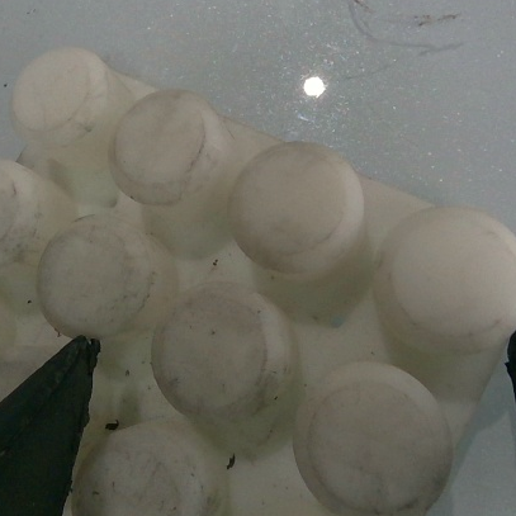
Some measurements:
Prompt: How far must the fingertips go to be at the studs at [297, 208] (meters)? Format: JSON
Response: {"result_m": 0.027}

